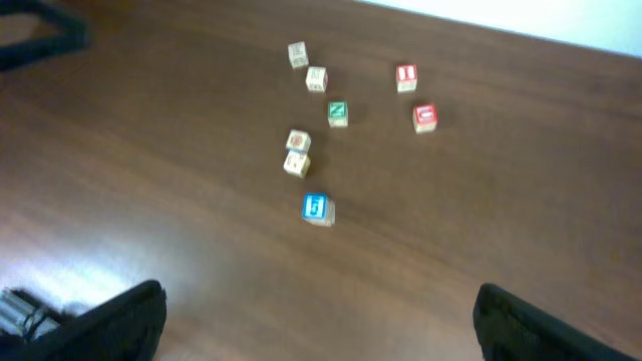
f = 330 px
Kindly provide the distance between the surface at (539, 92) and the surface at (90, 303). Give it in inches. 32.5
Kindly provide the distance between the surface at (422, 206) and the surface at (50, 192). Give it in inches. 27.6
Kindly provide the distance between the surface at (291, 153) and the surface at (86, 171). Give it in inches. 16.7
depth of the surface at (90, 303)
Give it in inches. 21.7
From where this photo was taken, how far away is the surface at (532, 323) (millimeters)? 70
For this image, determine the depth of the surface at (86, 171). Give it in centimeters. 63.4
